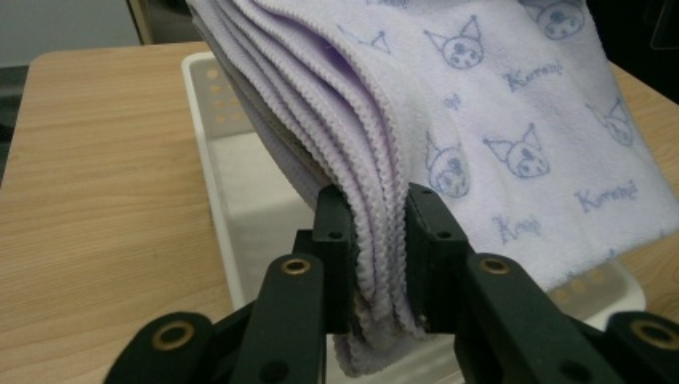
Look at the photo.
Query: Say which is nearer to the lens: the point at (596, 188) or the point at (397, 338).
Result: the point at (397, 338)
Query: Can you see whether the point at (625, 80) or the point at (420, 125) is farther from the camera?
Result: the point at (625, 80)
Query: How far is it from the point at (397, 338) over to the point at (160, 141) in mm? Roughly is fine.
Result: 312 mm
Query: Measure how far the point at (216, 117) and the point at (39, 31) are from each other. I need it in mm. Roughly is fine.
Result: 1207 mm
Query: the point at (39, 31) vs the point at (160, 141), which is further away
Result: the point at (39, 31)
Query: Give the depth of the point at (216, 117) relative to the camera. I need it in mm. Roughly is fine.
Result: 322 mm
